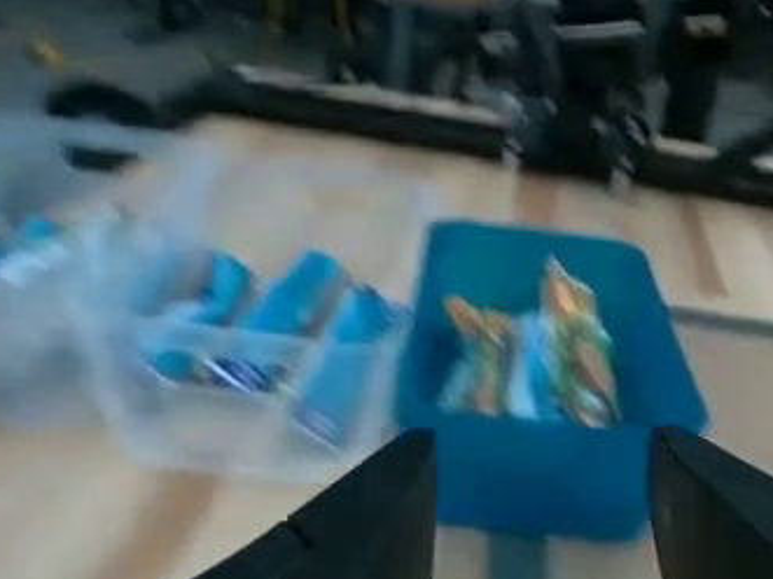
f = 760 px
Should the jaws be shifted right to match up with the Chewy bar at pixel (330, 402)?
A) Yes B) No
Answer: B) No
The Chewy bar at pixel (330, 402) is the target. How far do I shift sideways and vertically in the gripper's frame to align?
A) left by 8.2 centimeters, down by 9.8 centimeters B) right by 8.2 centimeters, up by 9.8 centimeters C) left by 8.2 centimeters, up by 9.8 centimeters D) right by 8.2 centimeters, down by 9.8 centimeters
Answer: A) left by 8.2 centimeters, down by 9.8 centimeters
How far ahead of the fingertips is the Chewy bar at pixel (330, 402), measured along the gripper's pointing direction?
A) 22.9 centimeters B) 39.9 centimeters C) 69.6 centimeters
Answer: A) 22.9 centimeters
